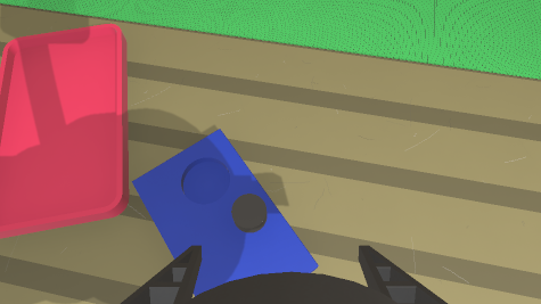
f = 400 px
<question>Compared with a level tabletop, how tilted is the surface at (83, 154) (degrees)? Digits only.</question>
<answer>0</answer>
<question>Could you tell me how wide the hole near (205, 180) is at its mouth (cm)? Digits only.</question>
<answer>3.4</answer>
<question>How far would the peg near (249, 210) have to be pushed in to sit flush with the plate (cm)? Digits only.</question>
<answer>1.2</answer>
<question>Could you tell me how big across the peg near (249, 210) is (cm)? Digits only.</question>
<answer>2.2</answer>
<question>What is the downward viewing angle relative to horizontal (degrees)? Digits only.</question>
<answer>66</answer>
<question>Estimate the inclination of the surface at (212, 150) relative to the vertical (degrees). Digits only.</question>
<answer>90</answer>
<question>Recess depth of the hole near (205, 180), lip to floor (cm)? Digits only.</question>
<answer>0.7</answer>
